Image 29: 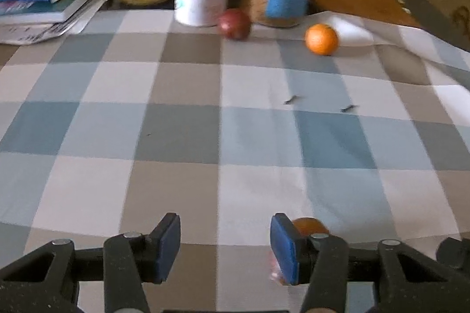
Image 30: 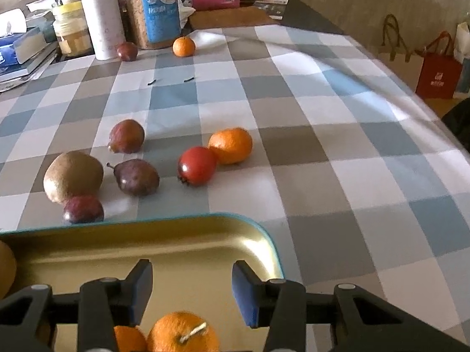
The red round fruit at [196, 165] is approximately 0.034 metres in width.
